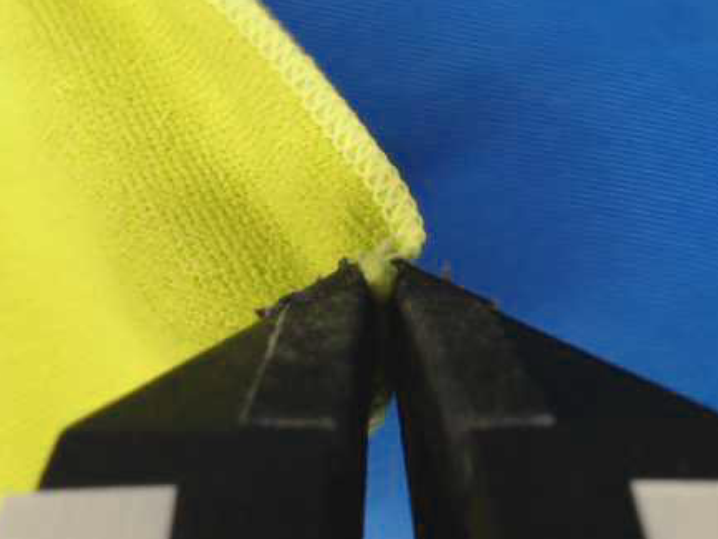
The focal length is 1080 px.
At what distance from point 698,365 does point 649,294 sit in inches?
0.75

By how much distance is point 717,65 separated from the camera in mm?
254

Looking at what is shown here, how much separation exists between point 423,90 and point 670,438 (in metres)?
0.179

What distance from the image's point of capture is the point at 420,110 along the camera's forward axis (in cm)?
25.1

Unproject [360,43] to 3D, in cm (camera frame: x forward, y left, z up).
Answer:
(25.4, 0.0, 5.3)

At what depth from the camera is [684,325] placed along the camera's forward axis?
24.2cm

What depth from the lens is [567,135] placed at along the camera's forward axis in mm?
250

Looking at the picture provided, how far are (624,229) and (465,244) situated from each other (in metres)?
0.036

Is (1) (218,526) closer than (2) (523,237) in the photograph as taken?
Yes

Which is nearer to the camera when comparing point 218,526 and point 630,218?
point 218,526

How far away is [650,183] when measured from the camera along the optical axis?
9.76 inches

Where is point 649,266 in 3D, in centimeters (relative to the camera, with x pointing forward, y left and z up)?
(24.4, -6.6, 0.1)

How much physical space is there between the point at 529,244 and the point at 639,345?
0.033m

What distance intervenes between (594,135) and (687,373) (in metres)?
0.058

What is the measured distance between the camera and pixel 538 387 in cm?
9.3

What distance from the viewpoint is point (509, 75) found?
0.830ft

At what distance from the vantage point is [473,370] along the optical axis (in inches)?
3.87

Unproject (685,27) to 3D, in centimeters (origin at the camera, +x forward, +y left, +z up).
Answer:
(25.6, -7.8, 5.8)

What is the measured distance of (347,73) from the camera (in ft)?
0.828

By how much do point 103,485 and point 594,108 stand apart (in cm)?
19.7

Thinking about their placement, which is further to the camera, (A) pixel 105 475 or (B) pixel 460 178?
(B) pixel 460 178
